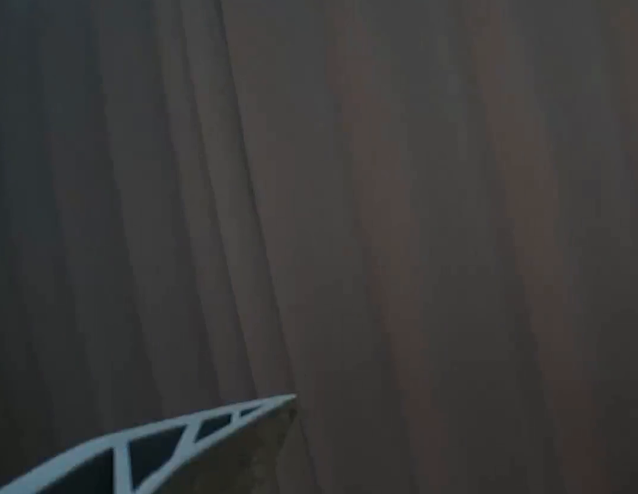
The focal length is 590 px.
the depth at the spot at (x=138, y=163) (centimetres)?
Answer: 128.5
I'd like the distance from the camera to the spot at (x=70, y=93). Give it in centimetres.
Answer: 139.5
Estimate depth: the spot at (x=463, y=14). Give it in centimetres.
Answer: 88.7
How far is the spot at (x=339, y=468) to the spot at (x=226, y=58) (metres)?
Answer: 0.798
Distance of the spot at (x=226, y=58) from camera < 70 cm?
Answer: Nope.
